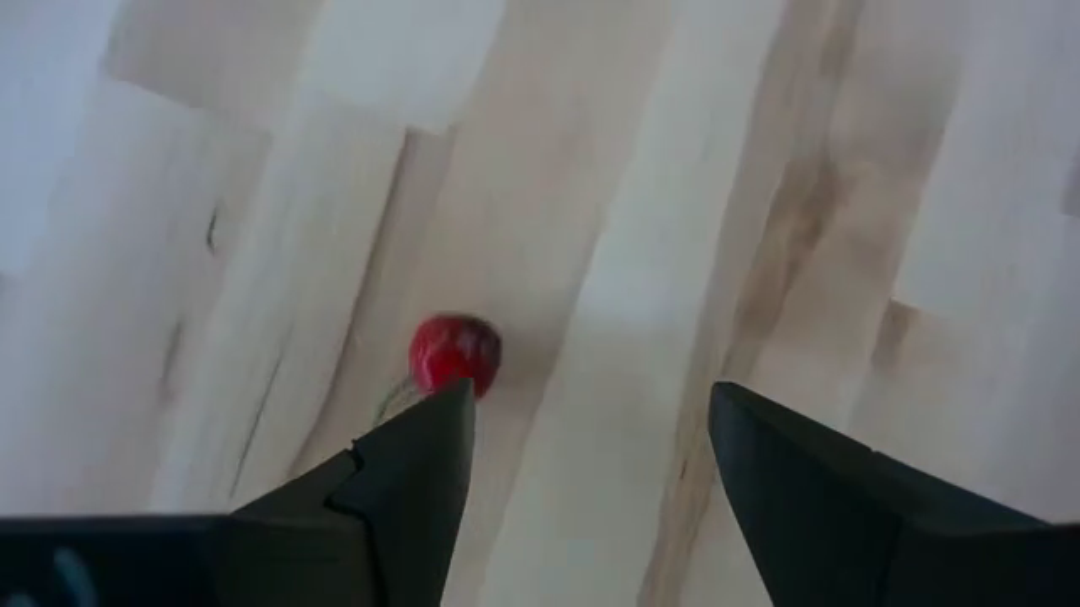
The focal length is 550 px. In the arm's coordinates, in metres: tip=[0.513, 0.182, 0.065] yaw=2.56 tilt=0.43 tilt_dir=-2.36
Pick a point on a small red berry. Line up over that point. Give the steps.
Small red berry: pixel (454, 353)
Going straight down, the gripper lands at: (568, 389)
Error right in the image ≈ -0.030 m
Error up in the image ≈ 0.010 m
Image right, in the arm's axes = (cos(yaw), sin(yaw)) = (cos(2.56), sin(2.56)) = (-0.836, 0.549)
Image up, in the arm's axes = (-sin(yaw), cos(yaw)) = (-0.549, -0.836)
Move = error right × image right + error up × image up = -0.030 × (-0.836, 0.549) + 0.010 × (-0.549, -0.836) = (0.020, -0.025) m
Goal = tip + move = (0.513, 0.182) + (0.020, -0.025) = (0.533, 0.157) m
Length of the move = √(0.020² + (-0.025)²) = 0.032 m
Lined up before moving (within 0.02 m)? 0.032 ≥ 0.02, so no
